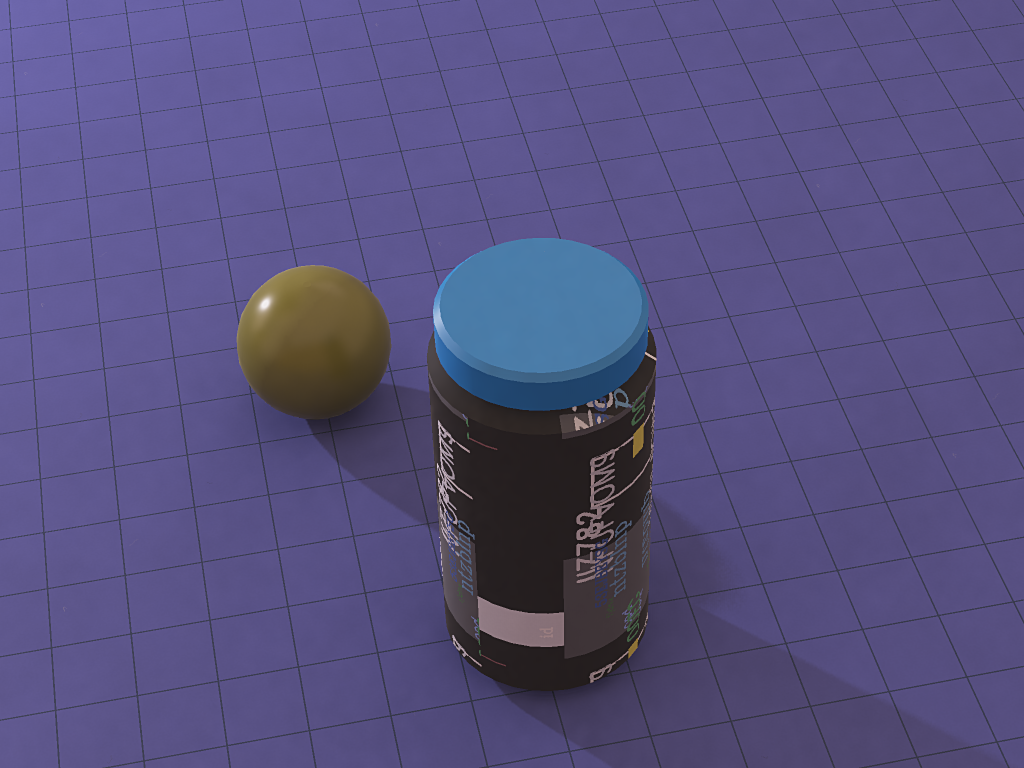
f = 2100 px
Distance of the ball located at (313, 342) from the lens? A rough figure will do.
approximately 75cm
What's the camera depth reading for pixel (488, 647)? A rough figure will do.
approximately 68cm
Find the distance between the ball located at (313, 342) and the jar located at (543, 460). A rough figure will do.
approximately 16cm
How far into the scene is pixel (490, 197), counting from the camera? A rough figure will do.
approximately 88cm
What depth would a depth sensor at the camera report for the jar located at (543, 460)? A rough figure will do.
approximately 61cm
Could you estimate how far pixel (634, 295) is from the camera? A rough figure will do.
approximately 61cm
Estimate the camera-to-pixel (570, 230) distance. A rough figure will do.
approximately 86cm
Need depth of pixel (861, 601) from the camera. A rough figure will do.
approximately 72cm
